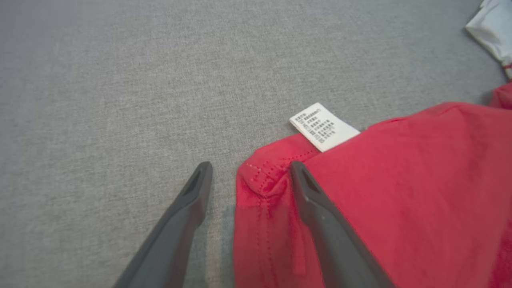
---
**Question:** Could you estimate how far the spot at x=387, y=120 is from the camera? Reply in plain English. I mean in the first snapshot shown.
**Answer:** 11.9 centimetres.

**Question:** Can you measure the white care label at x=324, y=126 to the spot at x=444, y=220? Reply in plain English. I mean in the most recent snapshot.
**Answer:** About 7.3 centimetres, straight-line.

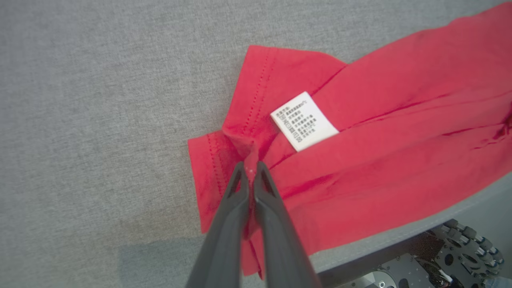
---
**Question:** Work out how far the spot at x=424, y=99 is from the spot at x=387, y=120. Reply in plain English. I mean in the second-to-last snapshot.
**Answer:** About 4.2 centimetres apart.

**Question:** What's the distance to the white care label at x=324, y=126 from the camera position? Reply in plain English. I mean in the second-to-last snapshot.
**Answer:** It's about 11.3 centimetres away.

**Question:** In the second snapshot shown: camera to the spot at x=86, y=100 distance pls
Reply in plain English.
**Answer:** Depth: 12.2 centimetres.

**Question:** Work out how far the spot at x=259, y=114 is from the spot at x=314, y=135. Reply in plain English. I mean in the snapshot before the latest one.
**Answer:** It's about 3.5 centimetres.

